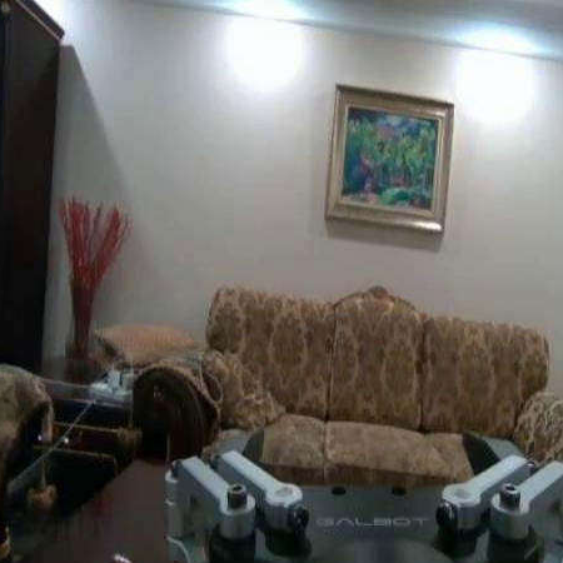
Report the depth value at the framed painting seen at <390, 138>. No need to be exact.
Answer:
270 cm
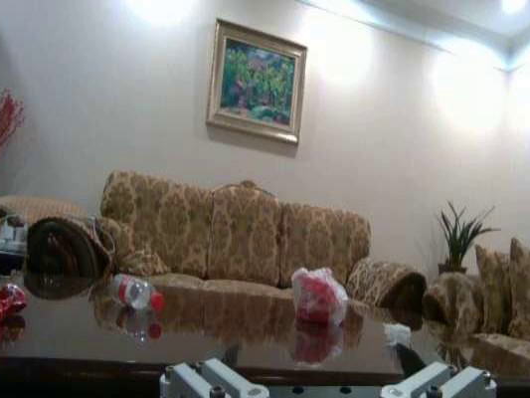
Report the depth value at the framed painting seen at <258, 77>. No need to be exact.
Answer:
279 cm
